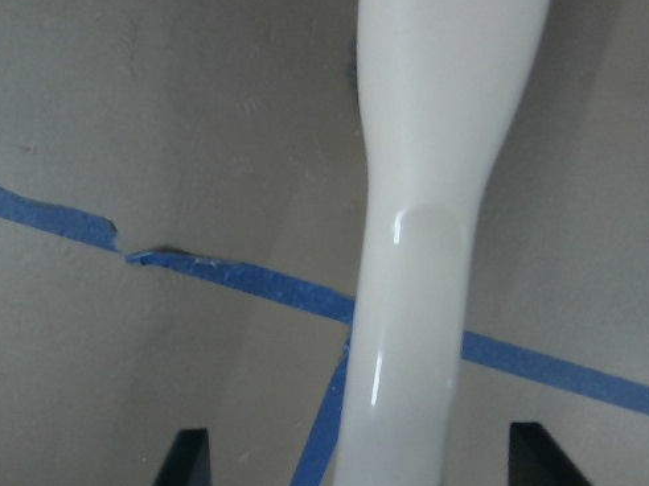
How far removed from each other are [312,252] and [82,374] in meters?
0.09

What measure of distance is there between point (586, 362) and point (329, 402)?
8.4 centimetres

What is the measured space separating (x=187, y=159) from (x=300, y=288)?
0.05 metres

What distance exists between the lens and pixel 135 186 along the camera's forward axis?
18.2 cm

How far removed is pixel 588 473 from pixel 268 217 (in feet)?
0.46

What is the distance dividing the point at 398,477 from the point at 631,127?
0.12m

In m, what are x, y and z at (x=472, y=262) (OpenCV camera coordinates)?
(0.045, 0.006, 0.190)

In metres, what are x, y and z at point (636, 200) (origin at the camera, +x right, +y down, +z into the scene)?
(0.092, -0.013, 0.184)

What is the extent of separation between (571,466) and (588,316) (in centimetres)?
7.8

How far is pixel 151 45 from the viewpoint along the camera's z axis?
0.17 m

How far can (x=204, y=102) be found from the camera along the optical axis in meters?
0.17

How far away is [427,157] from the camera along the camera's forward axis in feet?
0.41

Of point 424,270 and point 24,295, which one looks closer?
point 424,270

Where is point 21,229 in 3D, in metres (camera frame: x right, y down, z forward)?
(-0.093, -0.004, 0.186)

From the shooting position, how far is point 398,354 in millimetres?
133

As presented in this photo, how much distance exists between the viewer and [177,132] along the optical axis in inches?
6.97

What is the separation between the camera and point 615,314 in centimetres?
19.5

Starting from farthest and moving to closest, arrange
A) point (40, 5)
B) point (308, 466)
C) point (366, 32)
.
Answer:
point (308, 466) → point (40, 5) → point (366, 32)

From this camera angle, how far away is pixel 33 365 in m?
0.20

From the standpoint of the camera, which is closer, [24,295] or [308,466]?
[24,295]

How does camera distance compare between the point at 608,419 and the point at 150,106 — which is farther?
the point at 608,419

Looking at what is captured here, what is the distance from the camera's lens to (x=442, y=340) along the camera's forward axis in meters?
0.13

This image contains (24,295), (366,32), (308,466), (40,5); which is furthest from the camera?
(308,466)
